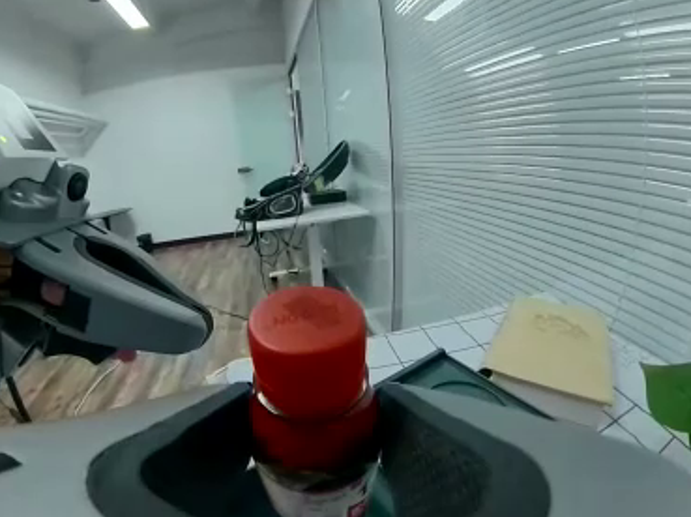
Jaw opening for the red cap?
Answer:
2.9 centimeters
